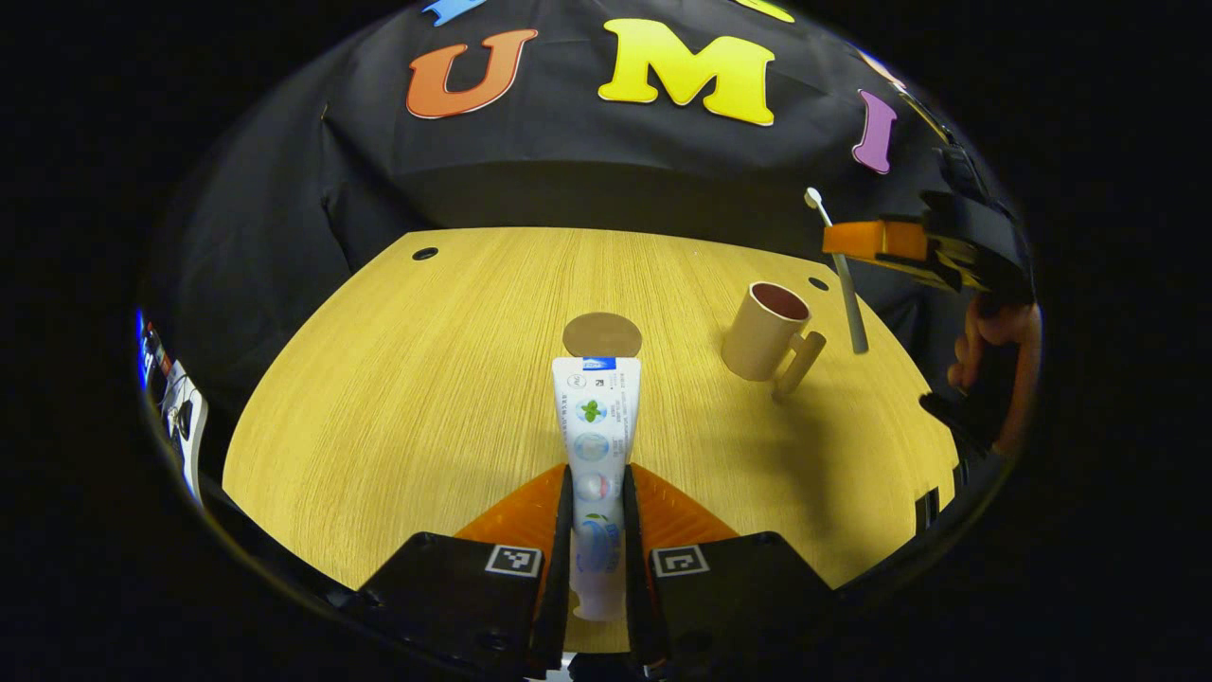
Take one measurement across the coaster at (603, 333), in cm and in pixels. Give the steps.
Real span ≈ 8.9 cm
Edges: (562, 334), (640, 334)
Span in pixels = 640 - 562 = 78 px
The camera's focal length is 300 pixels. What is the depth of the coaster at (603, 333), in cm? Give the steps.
Distance = focal length * real span / span in pixels = 300 * 8.9 / 78 = 34.2 cm
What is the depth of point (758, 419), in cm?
27.0
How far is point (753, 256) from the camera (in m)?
0.56
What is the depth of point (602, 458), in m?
0.13
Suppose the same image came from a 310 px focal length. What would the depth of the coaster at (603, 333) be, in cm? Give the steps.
Distance = focal length * real span / span in pixels = 310 * 8.9 / 78 = 35.4 cm
